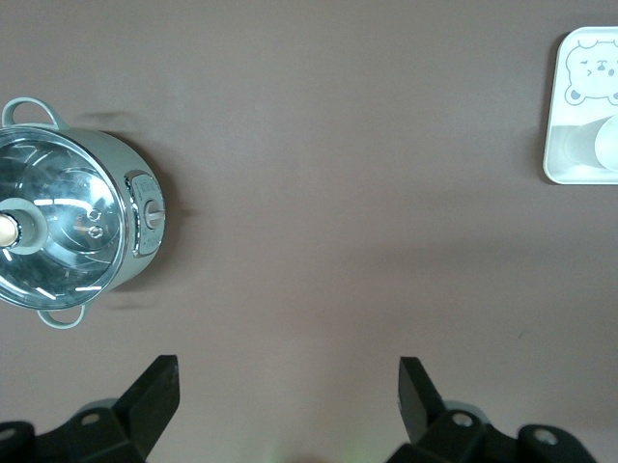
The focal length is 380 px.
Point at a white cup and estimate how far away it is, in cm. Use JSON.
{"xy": [591, 145], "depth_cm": 50.1}
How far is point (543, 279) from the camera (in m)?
0.610
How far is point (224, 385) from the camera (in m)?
0.671
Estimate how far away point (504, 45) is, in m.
0.542
